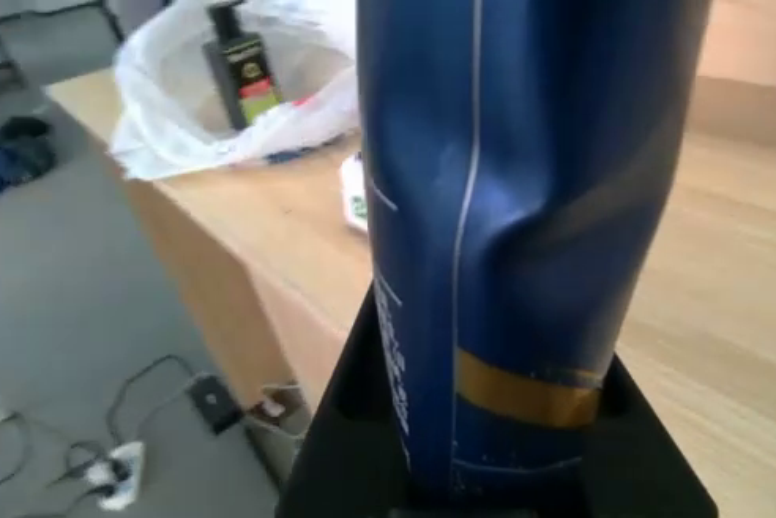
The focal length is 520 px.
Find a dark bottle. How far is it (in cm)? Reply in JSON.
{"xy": [235, 54], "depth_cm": 58.2}
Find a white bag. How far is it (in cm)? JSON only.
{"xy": [175, 139], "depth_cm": 58.1}
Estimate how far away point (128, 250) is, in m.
2.218
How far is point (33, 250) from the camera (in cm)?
238.3
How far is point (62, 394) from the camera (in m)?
1.651
